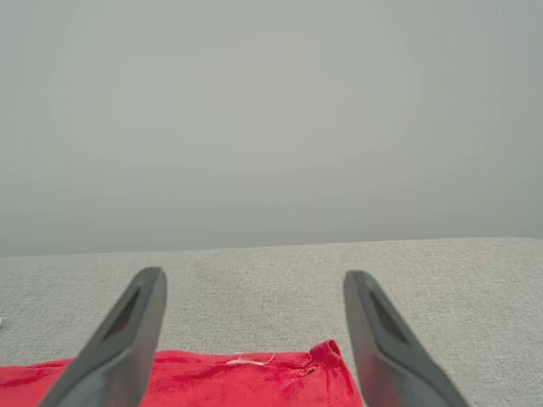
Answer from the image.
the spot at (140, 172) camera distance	57.6 centimetres
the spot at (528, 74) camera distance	53.7 centimetres
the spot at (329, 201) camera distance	59.7 centimetres
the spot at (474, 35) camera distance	51.5 centimetres
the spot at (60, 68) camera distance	51.8 centimetres
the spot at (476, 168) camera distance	58.9 centimetres
